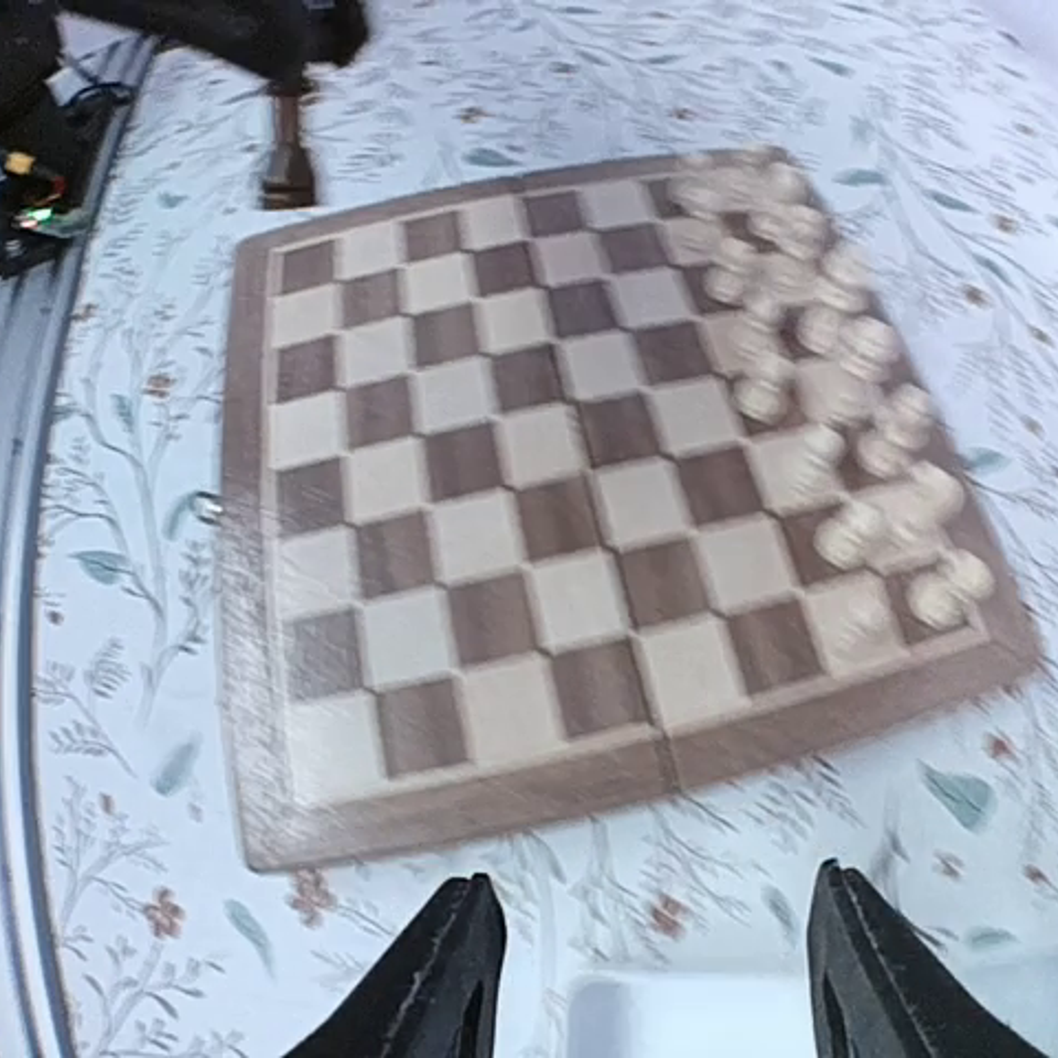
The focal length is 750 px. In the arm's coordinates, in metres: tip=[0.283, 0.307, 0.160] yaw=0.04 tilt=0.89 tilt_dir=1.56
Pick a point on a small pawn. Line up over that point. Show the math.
Small pawn: at (845, 538)
Spot straight below the gripper: (622, 883)
Offset right in the image ≈ 0.076 m
Offset up in the image ≈ 0.109 m
Image right, in the arm's axes = (cos(yaw), sin(yaw)) = (cos(0.04), sin(0.04)) = (0.999, 0.040)
Image up, in the arm's axes = (-sin(yaw), cos(yaw)) = (-0.040, 0.999)
Move = offset right × image right + offset up × image up = 0.076 × (0.999, 0.040) + 0.109 × (-0.040, 0.999) = (0.072, 0.112) m
New position = tip + move = (0.283, 0.307) + (0.072, 0.112) = (0.355, 0.419) m
Length of the move = √(0.072² + 0.112²) = 0.133 m
Already lined up (within 0.02 m)? 0.133 ≥ 0.02, so no
